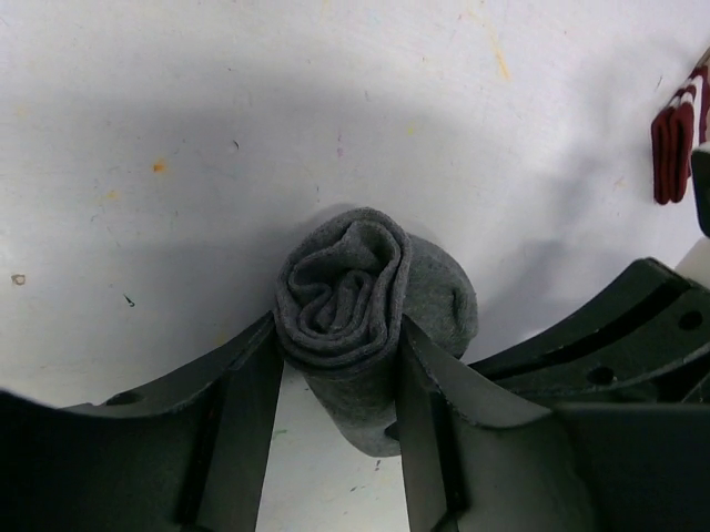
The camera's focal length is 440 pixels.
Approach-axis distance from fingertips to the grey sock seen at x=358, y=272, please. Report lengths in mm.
6

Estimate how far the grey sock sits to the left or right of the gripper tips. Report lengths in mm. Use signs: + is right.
8

